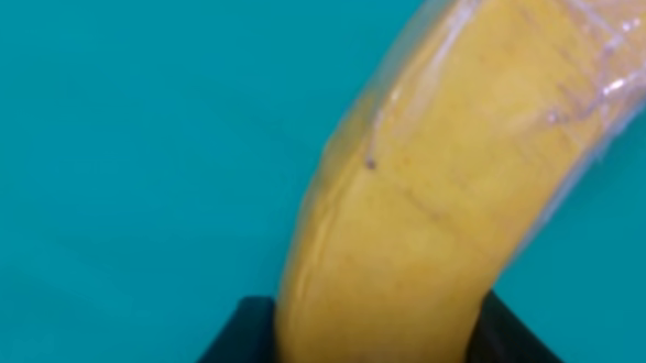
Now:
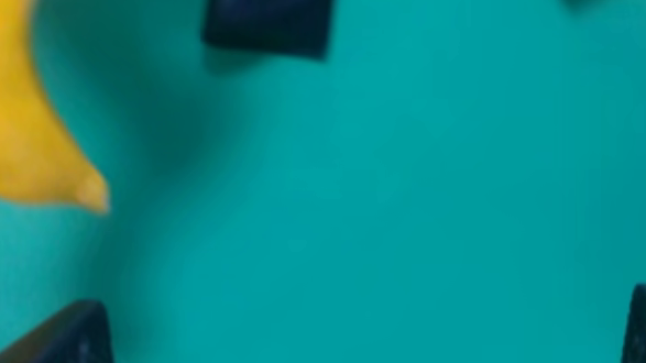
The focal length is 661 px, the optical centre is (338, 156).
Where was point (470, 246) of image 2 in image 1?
out of view
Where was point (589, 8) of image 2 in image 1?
out of view
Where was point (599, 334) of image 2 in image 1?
out of view
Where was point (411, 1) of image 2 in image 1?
out of view
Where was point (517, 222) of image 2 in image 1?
out of view
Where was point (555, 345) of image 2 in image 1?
out of view
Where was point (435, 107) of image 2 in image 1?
out of view
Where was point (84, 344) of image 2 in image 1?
on the gripper
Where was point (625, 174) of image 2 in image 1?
out of view
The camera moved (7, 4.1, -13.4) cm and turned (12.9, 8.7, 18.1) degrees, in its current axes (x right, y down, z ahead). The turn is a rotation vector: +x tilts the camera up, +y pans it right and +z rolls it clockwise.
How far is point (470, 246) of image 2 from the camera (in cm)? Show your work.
Match in image 1: out of view, so can't triangulate
Estimated depth ≈ 38.7 cm
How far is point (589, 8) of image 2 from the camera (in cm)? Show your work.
Match in image 1: out of view, so can't triangulate
Estimated depth ≈ 42.0 cm
